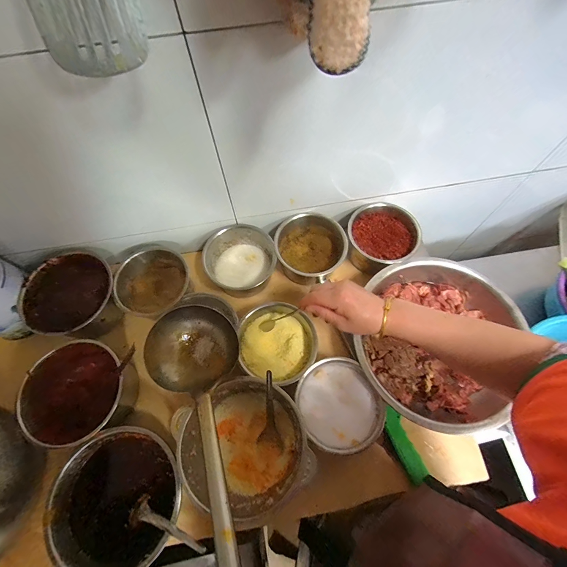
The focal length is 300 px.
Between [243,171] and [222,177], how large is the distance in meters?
0.04

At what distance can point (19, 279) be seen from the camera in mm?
521

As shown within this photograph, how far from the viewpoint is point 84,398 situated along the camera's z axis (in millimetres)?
511

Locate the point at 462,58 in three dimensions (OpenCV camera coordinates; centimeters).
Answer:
(42.0, -52.8, 69.8)

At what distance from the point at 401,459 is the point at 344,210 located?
445 millimetres

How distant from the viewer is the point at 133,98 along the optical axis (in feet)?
1.10

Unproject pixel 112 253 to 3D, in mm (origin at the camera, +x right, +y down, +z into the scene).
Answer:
(-342, -59, 594)

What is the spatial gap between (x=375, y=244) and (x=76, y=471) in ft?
2.05

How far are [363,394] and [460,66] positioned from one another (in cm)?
81.5

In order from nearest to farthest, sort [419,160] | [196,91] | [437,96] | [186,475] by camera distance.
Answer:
[196,91], [186,475], [437,96], [419,160]

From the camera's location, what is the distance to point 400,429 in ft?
1.59

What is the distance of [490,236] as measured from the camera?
2.963 feet

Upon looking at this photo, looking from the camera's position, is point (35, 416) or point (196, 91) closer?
point (196, 91)

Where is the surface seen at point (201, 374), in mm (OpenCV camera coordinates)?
(-117, 130, 426)

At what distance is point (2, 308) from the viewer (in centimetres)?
49.3

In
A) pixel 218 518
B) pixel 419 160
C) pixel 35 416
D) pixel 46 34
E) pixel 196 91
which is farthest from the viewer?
pixel 419 160

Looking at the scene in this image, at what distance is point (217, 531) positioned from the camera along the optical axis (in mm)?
304

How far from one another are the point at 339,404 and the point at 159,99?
48.2cm

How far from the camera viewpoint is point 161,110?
1.170 ft

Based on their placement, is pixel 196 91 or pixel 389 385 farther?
pixel 389 385

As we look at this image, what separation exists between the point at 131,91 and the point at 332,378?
0.47 m

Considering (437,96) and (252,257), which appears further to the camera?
(437,96)

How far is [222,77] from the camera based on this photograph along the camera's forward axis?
0.34m
